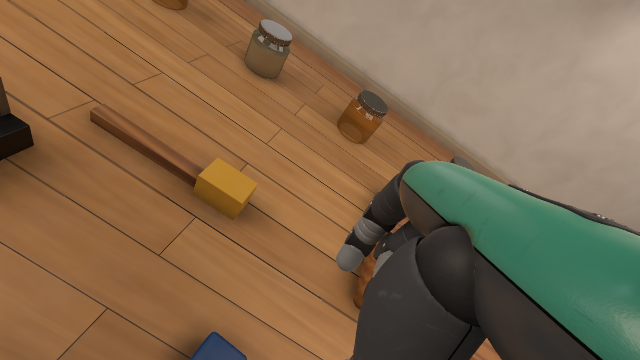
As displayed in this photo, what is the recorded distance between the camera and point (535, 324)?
0.204 feet

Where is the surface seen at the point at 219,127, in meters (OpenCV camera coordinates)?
(-0.233, -0.122, 0.682)

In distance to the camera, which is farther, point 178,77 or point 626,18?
point 626,18

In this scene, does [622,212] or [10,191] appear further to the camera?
[622,212]

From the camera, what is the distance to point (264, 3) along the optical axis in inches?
117.23

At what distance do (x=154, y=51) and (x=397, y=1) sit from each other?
2583 mm

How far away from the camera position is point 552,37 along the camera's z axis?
245.8 centimetres

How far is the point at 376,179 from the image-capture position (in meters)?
0.86

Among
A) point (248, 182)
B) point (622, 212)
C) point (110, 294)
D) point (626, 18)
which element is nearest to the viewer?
point (110, 294)

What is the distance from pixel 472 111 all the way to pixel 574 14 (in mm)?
1017

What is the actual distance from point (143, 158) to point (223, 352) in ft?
1.21

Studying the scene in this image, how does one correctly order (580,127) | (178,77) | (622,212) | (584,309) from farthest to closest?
(622,212) > (580,127) > (178,77) > (584,309)

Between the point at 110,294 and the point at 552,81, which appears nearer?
the point at 110,294

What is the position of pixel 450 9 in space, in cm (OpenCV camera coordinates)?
(114.3, -149.3, 257.4)

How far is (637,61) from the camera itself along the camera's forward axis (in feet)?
7.78

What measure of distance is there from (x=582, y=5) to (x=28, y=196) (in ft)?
11.11

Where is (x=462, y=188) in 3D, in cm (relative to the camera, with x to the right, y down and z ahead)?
(5.1, 0.3, 10.4)

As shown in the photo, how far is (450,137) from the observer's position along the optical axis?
320.3cm

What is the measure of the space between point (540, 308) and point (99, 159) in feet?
2.00

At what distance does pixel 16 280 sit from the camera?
1.174ft

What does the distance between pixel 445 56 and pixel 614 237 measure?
3.18 meters

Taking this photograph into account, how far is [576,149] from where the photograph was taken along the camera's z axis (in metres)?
2.88

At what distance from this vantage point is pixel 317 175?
745mm
